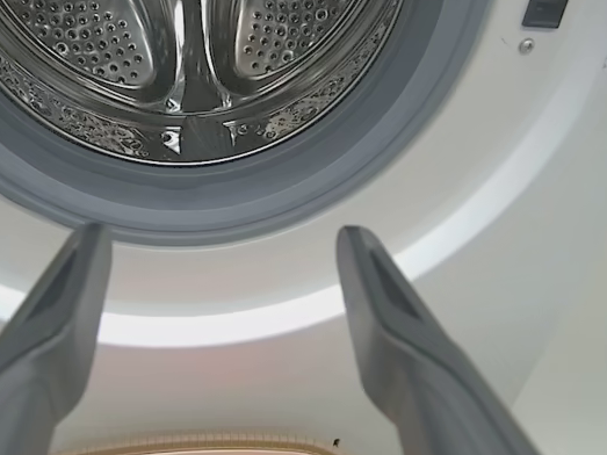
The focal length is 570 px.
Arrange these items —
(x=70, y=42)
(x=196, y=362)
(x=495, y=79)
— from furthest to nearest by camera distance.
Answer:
(x=70, y=42) → (x=196, y=362) → (x=495, y=79)

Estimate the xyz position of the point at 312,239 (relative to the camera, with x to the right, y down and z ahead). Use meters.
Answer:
(0.004, 0.009, 0.380)

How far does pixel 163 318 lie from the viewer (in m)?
0.39

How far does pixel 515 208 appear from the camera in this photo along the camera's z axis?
36.8 cm

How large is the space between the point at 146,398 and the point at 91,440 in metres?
0.06

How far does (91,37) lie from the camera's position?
2.004ft

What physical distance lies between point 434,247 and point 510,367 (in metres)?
0.15

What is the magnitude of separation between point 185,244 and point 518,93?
220 mm

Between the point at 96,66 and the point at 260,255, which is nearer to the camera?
the point at 260,255

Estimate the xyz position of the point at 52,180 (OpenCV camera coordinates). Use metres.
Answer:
(-0.149, -0.026, 0.319)

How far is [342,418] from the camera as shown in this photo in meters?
0.48

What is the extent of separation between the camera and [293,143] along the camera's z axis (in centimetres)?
37.7

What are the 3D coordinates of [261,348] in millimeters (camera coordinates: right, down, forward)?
(-31, 85, 406)

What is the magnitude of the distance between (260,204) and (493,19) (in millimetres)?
170

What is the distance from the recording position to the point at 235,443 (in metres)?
0.44

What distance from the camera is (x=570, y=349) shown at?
30.77 inches

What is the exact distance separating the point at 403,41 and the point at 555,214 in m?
0.15

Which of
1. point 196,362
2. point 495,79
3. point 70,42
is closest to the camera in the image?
point 495,79

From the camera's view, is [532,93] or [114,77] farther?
[114,77]

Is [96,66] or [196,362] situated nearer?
[196,362]

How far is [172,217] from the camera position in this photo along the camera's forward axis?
1.146ft

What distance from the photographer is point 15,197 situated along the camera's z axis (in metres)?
0.32

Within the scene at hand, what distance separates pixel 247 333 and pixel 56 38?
1.417ft
